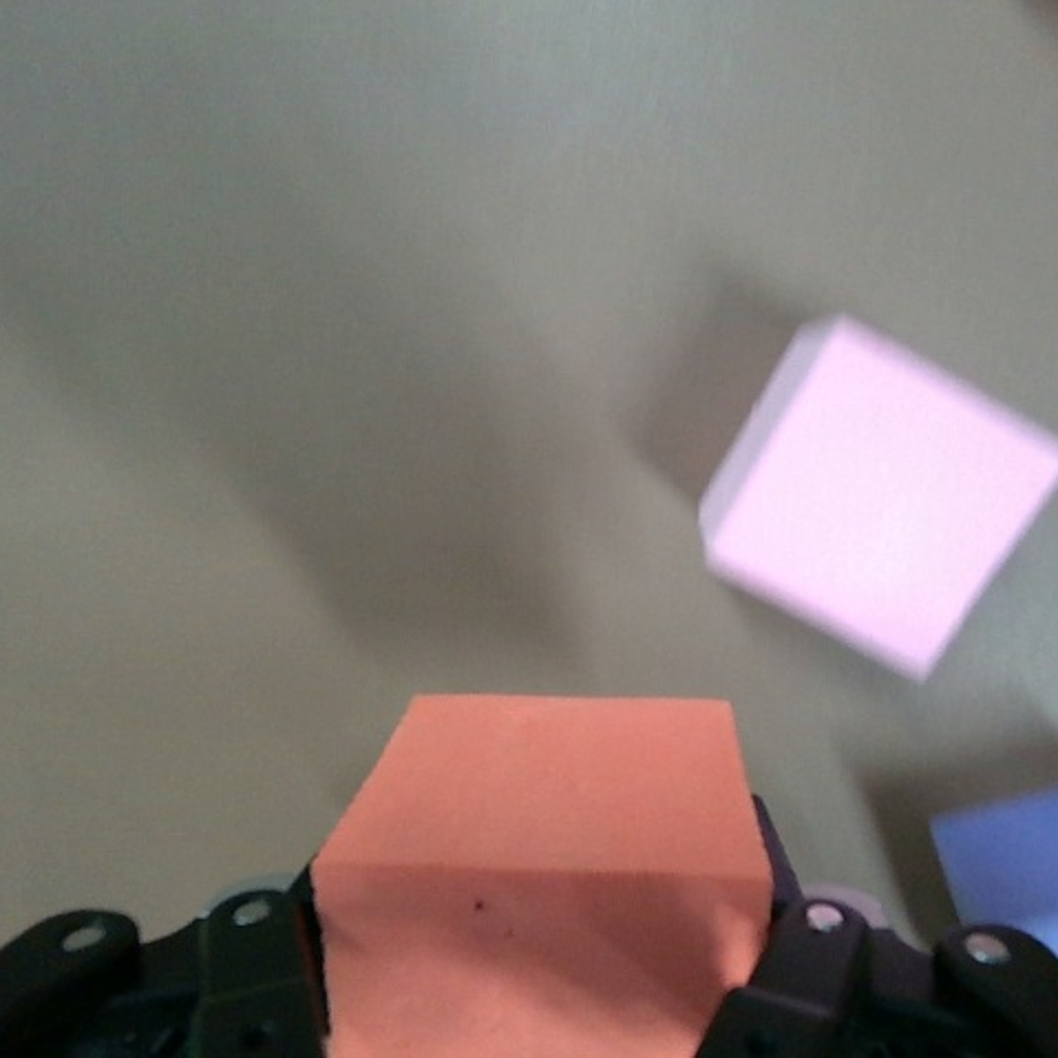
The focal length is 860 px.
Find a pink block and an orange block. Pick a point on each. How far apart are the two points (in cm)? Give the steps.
Pink block: at (877, 484), depth: about 19.1 cm
Orange block: at (544, 880), depth: about 11.3 cm
Difference across the image: about 8.9 cm
Depth difference = 19.1 - 11.3 = 7.8 cm
Straight-line distance = sqrt(difference across the image^2 + depth difference^2) = sqrt(8.9^2 + 7.8^2) = 11.8 cm
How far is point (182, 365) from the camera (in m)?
0.27
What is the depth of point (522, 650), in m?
0.28
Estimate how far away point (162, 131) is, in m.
0.25
